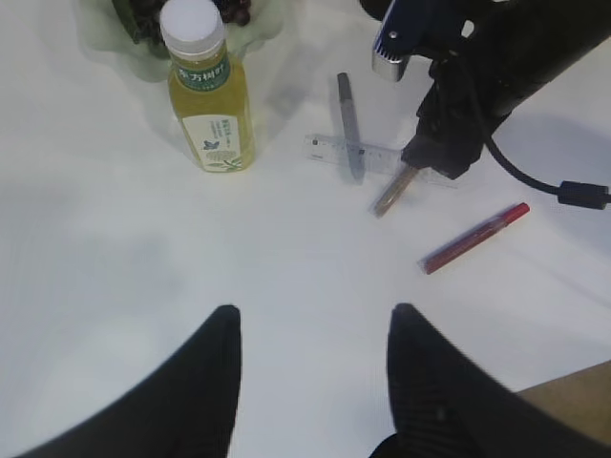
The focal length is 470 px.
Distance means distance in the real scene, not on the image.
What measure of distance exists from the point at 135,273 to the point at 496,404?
0.43m

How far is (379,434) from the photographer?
1.418 feet

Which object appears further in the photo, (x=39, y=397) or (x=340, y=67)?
(x=340, y=67)

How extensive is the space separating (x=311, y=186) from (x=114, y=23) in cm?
27.2

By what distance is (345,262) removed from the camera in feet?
1.55

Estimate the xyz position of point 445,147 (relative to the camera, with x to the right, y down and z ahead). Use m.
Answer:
(0.106, -0.050, 0.357)

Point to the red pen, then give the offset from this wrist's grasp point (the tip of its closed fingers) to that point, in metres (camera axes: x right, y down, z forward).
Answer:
(476,239), offset (0.170, -0.005, 0.356)

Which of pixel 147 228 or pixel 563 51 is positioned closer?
pixel 563 51

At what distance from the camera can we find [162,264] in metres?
0.46

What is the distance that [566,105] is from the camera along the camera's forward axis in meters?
0.54

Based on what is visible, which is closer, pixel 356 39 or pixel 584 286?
pixel 584 286

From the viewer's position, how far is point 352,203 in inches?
19.35

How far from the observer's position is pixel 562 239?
49.3cm

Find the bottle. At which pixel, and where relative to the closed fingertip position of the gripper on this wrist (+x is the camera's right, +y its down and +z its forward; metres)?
[211,95], offset (-0.075, -0.121, 0.239)

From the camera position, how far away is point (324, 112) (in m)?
0.52

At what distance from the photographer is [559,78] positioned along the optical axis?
21.58 inches

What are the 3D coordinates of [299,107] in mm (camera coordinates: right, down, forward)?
(-8, -117, 520)

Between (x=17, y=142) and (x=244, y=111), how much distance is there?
0.27m

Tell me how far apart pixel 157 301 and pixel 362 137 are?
271 millimetres
